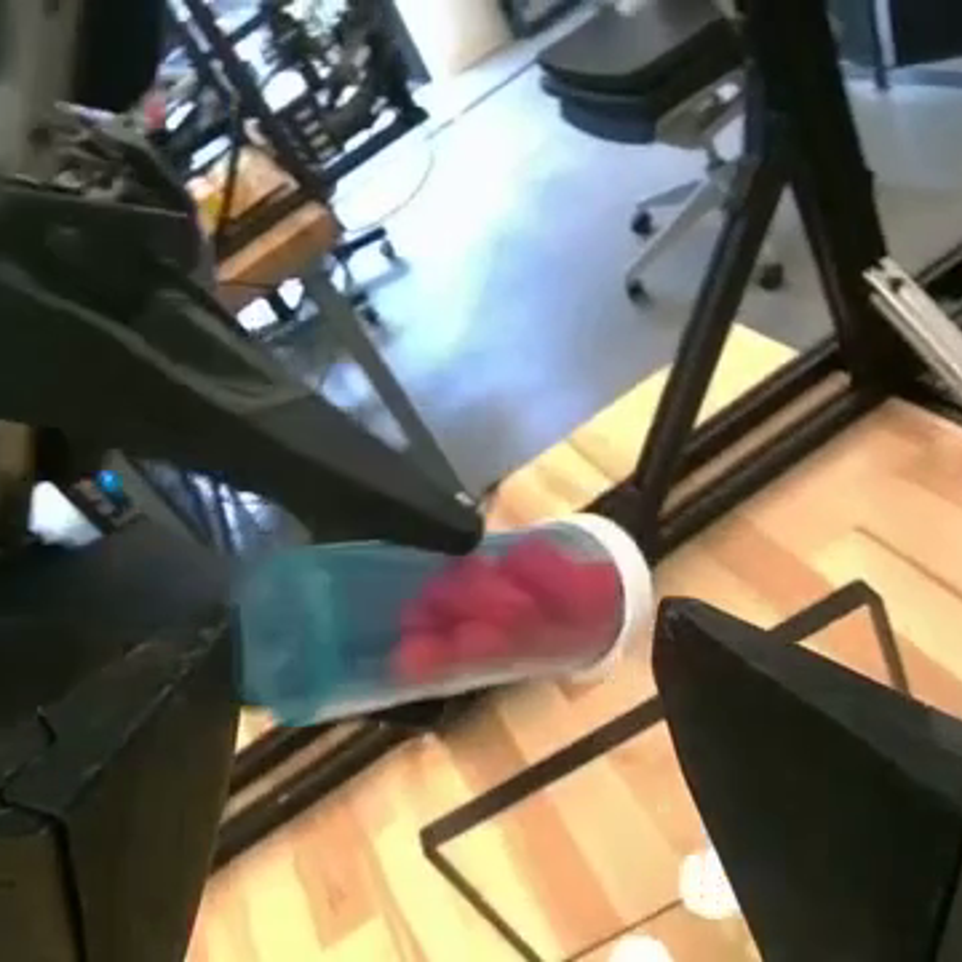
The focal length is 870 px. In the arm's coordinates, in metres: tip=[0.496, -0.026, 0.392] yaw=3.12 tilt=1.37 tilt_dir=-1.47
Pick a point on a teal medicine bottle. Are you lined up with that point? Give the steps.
Teal medicine bottle: at (436, 615)
Where the gripper would land if lowered straight down: (450, 645)
Gap right in the picture ≈ -0.001 m
Gap up in the picture ≈ 0.005 m
Picture right, in the arm's axes = (cos(yaw), sin(yaw)) = (cos(3.12), sin(3.12)) = (-1.000, 0.022)
Picture up, in the arm's axes = (-sin(yaw), cos(yaw)) = (-0.022, -1.000)
Move = gap right × picture right + gap up × picture up = -0.001 × (-1.000, 0.022) + 0.005 × (-0.022, -1.000) = (0.001, -0.005) m
Target = tip + move = (0.496, -0.026) + (0.001, -0.005) = (0.497, -0.031) m
Distance to move = √(0.001² + (-0.005)²) = 0.005 m
Lined up (within 0.02 m)? 0.005 < 0.02, so yes
